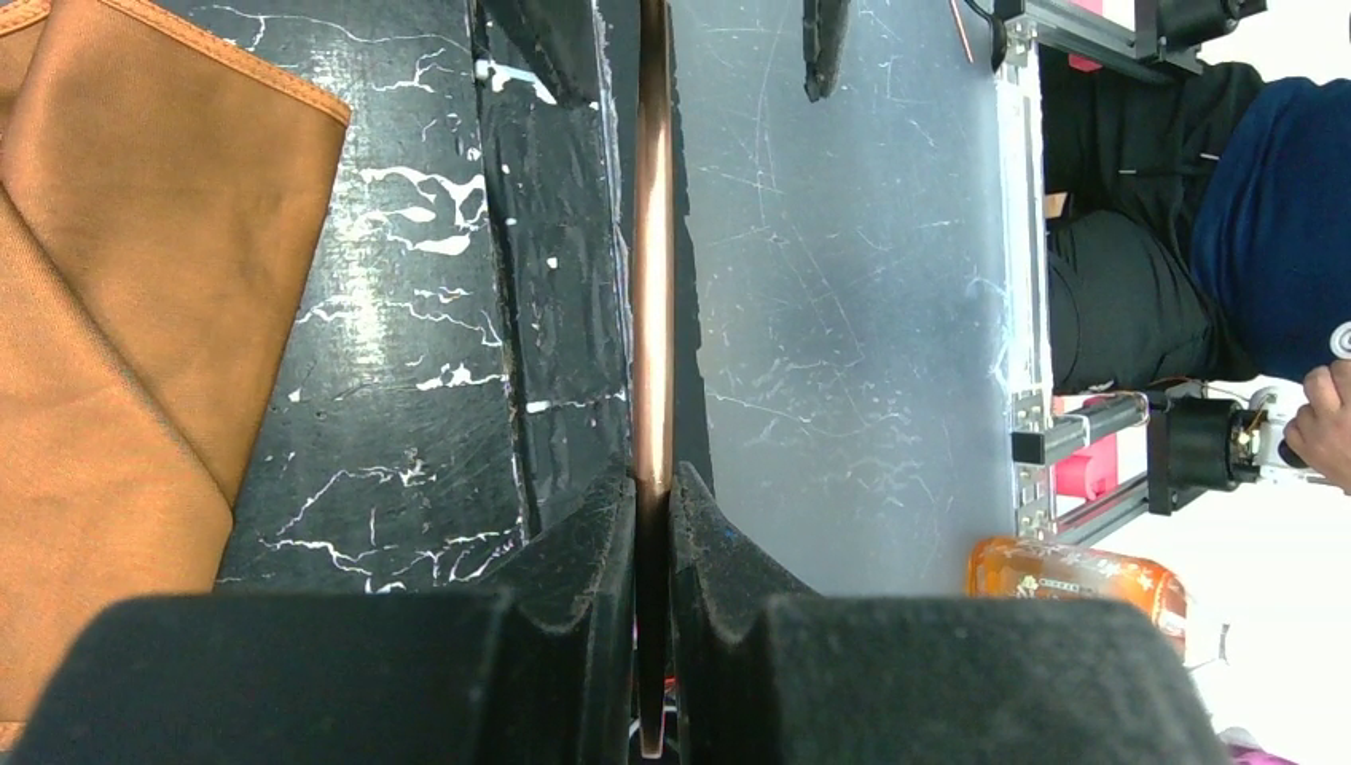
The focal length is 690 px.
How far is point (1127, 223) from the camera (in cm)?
83.6
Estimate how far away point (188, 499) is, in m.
0.253
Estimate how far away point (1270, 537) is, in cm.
114.2
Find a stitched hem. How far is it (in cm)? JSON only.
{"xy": [340, 112], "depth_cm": 27.9}
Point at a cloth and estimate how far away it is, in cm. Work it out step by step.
Pixel: (1273, 231)
Endpoints: (1272, 83), (1272, 375)
Span in the image = 375 - 83 = 292 px
Actual span ~ 34.6 cm
Depth = focal length * actual span / span in the image = 690 * 34.6 / 292 = 81.8 cm
